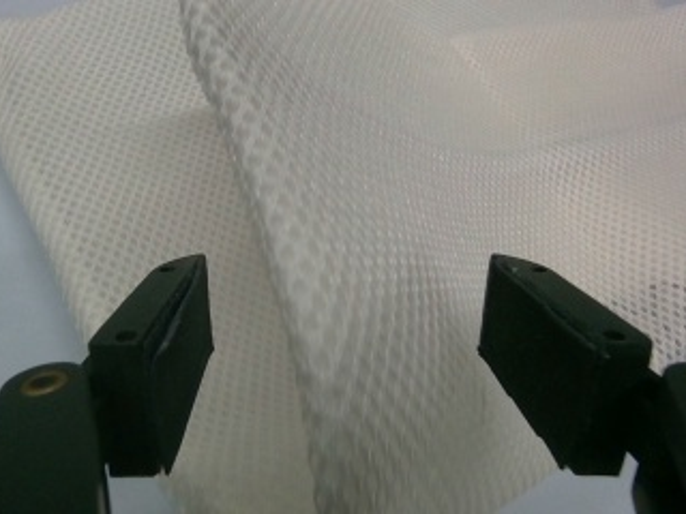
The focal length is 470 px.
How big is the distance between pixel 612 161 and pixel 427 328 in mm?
182

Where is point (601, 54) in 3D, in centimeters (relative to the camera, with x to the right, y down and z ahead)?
(14.7, -11.6, 27.9)

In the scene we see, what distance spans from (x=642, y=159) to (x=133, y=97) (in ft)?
0.812

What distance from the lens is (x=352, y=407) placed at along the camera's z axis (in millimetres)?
85

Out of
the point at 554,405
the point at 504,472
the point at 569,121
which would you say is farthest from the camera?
the point at 569,121

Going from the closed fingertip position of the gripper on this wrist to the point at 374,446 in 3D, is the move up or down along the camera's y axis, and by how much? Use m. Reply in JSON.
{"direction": "down", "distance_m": 0.028}

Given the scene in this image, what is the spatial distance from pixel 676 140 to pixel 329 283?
0.252m

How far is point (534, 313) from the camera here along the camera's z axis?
0.085m

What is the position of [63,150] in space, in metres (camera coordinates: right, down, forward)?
(-0.115, -0.044, 0.182)

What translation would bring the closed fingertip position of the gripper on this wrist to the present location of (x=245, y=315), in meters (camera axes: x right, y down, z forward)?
(-0.037, 0.015, 0.062)

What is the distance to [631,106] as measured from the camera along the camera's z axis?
0.876 ft

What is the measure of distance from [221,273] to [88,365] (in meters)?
0.114

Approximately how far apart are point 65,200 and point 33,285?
0.036m

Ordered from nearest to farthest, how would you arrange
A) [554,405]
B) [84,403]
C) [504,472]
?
[84,403], [554,405], [504,472]

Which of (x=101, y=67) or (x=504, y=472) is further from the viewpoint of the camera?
(x=101, y=67)

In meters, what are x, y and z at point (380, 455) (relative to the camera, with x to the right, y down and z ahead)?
(0.007, 0.038, 0.089)

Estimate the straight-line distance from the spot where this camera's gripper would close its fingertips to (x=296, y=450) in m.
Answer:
0.078

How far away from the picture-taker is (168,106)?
0.659 feet

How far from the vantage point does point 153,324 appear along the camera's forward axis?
72 mm

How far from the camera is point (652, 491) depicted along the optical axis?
2.59 inches

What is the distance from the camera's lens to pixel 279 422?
0.164m

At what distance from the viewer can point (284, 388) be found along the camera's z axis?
0.169m

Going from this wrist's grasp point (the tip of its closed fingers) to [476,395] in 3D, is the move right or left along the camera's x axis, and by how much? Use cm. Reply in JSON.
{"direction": "right", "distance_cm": 3.7}

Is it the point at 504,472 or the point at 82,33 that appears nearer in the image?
the point at 504,472

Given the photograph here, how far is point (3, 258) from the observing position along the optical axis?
0.161 meters

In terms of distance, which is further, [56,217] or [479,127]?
[479,127]

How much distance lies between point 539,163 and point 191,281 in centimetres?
19.4
